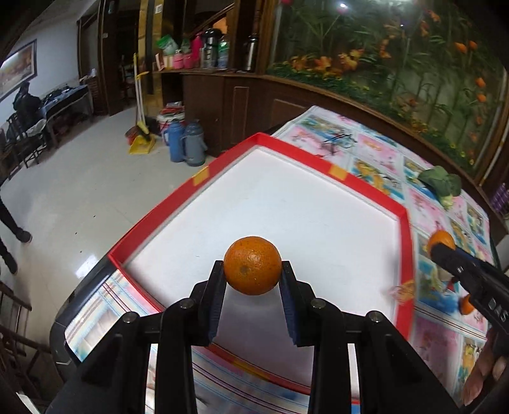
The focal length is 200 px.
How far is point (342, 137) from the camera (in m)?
0.41
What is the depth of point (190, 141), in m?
1.35
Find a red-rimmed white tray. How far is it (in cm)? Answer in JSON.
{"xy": [343, 236], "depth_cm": 20.4}
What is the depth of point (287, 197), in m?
0.23
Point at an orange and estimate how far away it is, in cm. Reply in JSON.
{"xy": [251, 265], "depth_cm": 10.0}
